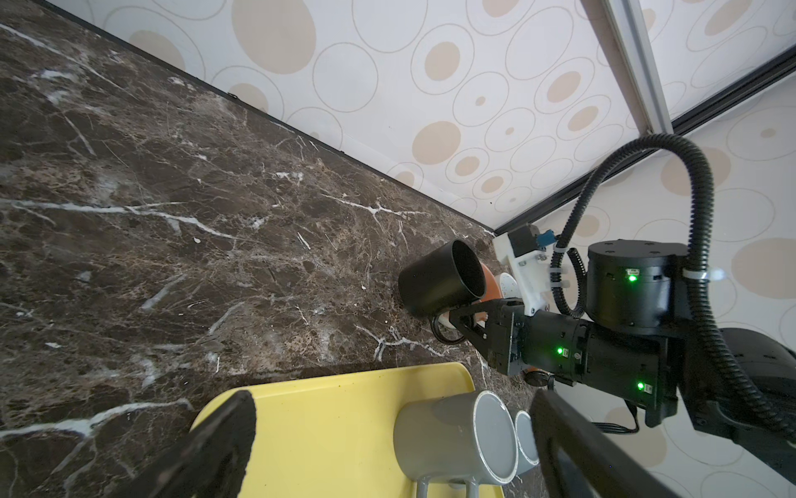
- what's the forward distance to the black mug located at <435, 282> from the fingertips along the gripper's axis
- 0.249 meters along the approach axis.
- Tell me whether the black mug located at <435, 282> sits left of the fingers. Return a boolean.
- false
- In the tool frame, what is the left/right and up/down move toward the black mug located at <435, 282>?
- You'd move 0.058 meters to the right and 0.114 meters down.
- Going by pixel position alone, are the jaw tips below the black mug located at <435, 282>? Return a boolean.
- True.
